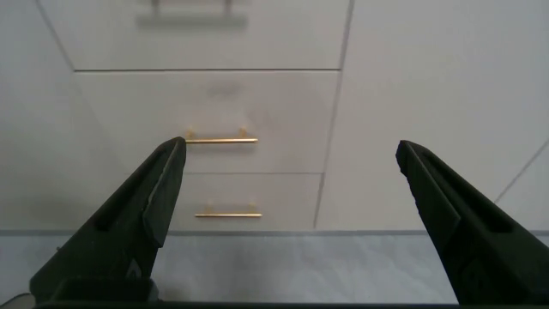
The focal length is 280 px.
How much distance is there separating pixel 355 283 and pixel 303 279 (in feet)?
0.43

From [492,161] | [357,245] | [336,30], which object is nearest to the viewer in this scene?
[336,30]

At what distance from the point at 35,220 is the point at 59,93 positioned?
0.47 m

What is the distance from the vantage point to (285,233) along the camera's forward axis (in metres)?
0.78

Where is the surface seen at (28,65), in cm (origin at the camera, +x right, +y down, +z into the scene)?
(-35.1, -13.0, 40.5)

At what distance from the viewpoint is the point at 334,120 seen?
1.519 feet

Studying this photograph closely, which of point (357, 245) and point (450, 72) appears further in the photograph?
point (357, 245)

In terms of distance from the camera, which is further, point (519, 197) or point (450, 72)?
point (519, 197)

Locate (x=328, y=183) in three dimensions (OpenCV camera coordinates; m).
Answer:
(0.115, 0.057, 0.575)

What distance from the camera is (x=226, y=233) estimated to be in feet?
2.67

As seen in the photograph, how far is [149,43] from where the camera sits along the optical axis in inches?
14.87

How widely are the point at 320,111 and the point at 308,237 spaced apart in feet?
1.49

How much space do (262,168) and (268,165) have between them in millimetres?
14

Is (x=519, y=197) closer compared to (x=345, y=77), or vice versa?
(x=345, y=77)

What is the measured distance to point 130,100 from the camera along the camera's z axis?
17.35 inches

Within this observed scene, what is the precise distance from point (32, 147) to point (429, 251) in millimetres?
947

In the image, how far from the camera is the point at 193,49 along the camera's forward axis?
382 mm

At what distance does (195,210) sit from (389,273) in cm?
51.3

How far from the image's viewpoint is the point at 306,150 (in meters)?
0.51

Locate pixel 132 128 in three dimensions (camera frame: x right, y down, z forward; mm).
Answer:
(-238, -46, 480)

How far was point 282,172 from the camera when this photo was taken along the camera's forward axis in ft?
1.81

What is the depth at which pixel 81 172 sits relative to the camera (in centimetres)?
57.1

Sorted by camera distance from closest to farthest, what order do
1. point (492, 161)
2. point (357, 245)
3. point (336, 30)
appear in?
point (336, 30) → point (492, 161) → point (357, 245)
